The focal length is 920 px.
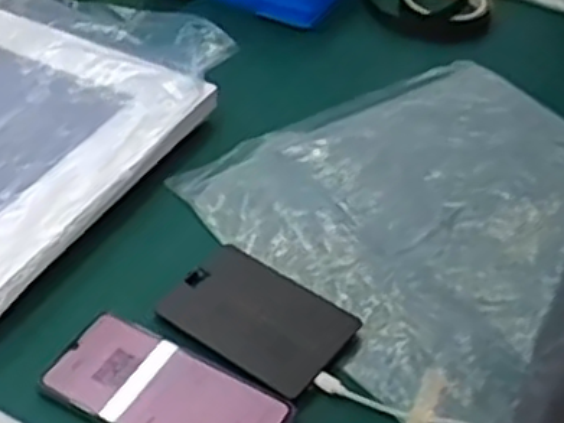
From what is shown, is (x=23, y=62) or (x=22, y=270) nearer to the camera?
(x=22, y=270)

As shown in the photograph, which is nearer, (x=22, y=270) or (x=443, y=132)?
(x=22, y=270)

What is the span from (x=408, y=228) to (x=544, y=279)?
10.7 centimetres

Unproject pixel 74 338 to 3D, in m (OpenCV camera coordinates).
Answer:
(-0.133, 0.081, 0.590)

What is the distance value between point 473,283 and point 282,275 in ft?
0.452

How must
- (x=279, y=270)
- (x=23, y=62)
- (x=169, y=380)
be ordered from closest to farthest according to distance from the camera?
(x=169, y=380) → (x=279, y=270) → (x=23, y=62)

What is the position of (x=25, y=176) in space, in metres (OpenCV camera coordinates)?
(-0.184, -0.025, 0.660)

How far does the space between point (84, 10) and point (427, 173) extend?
0.339 metres

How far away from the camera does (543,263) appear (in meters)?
0.680

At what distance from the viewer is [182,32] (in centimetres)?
77.3

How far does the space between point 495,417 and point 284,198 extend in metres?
0.229

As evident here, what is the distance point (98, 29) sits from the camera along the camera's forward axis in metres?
0.799

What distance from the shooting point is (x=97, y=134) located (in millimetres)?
690

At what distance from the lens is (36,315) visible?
23.32 inches

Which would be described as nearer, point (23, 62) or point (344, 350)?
point (344, 350)

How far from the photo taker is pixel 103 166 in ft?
2.177

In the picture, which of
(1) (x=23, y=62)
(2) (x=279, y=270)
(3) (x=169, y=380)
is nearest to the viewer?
(3) (x=169, y=380)

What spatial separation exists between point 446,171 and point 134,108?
0.833 feet

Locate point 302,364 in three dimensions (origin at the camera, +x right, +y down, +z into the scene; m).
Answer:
(0.013, 0.097, 0.588)

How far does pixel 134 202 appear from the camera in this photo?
68.5 cm

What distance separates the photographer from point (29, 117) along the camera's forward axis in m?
0.712

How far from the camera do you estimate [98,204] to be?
637mm

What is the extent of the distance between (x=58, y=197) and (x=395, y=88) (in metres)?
0.334
